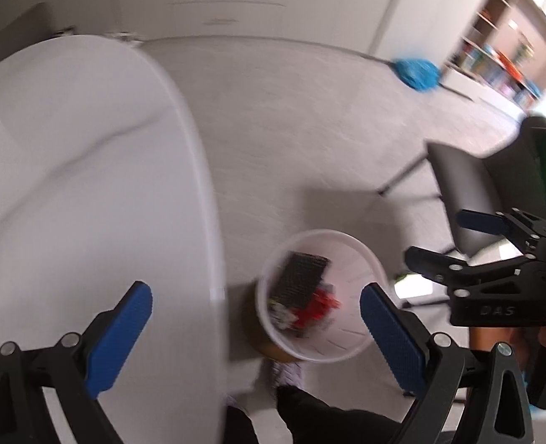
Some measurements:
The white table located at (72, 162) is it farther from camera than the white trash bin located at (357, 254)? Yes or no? No
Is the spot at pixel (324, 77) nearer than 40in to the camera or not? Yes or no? No
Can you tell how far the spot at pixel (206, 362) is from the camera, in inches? Maybe 7.1in.
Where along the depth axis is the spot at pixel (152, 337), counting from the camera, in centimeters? Maybe 18.0cm.
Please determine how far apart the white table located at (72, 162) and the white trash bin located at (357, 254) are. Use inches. Estimated: 20.4in.
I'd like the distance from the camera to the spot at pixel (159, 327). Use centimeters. Roughly 18.4cm.
